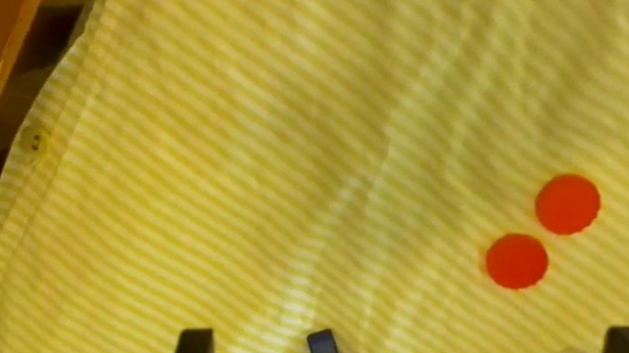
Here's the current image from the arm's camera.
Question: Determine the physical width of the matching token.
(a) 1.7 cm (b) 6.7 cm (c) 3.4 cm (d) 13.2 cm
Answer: (c)

